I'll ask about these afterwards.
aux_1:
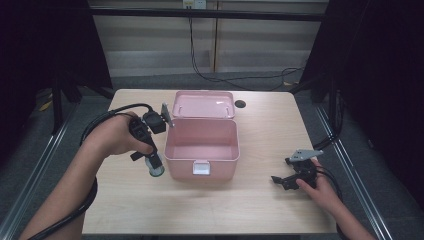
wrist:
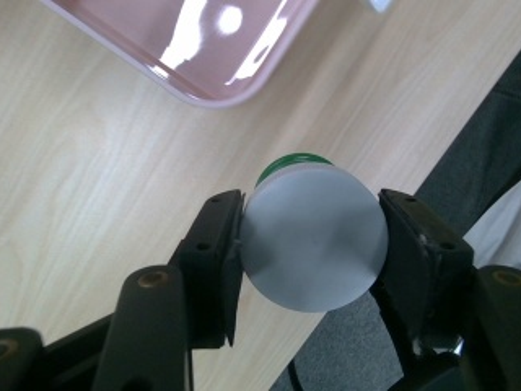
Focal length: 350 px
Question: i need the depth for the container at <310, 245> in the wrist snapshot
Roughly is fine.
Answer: 9 centimetres

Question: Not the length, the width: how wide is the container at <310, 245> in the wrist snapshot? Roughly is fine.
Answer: 4 centimetres

